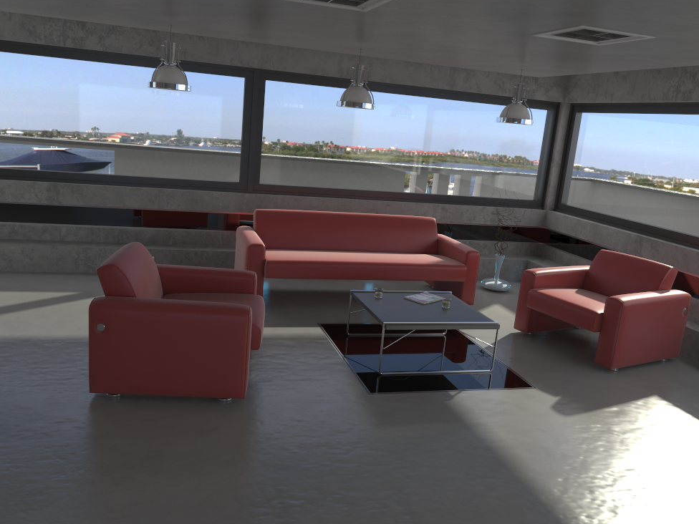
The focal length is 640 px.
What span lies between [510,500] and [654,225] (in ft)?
16.4

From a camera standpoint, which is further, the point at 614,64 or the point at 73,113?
the point at 73,113

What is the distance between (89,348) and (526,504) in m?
2.83

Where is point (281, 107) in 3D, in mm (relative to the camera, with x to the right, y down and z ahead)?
(-846, -1907, 7853)

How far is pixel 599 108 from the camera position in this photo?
8.24 metres

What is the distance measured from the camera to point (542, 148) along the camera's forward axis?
29.5ft

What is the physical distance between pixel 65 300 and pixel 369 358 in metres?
3.08

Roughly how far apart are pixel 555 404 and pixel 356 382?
151 cm

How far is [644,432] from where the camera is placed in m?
4.46

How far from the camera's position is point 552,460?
394cm

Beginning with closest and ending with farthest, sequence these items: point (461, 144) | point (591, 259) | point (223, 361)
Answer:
point (223, 361)
point (591, 259)
point (461, 144)

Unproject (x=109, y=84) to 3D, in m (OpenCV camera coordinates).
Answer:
(-2.75, -2.04, 7.25)

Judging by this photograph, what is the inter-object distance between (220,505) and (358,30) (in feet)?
11.9

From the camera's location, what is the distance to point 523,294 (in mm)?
6342

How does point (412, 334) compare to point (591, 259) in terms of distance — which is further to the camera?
point (591, 259)

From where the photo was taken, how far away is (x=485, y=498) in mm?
3461

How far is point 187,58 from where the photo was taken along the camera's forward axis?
7.28 metres

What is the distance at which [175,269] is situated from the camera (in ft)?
16.6

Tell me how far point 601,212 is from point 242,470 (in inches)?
250

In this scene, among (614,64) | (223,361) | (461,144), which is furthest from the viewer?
(461,144)

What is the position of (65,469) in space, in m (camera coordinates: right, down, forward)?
(-1.51, 1.10, 3.35)

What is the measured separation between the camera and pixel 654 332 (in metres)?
5.72

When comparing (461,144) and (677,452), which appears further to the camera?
(461,144)
